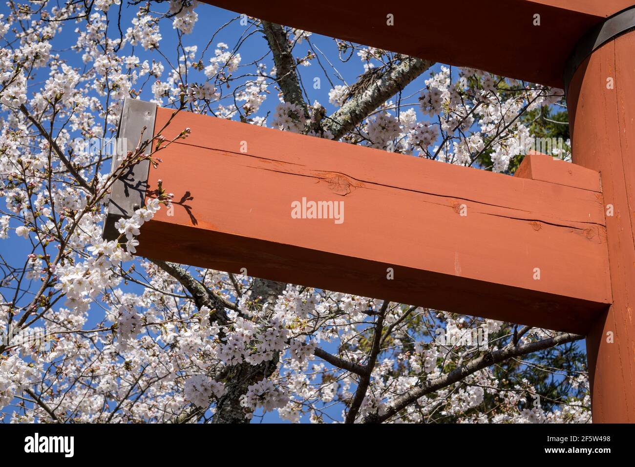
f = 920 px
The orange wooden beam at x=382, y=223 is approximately thirty-four centimetres in width.
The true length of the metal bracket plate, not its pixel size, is thirty-three centimetres.
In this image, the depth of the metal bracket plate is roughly two hundred twelve centimetres.
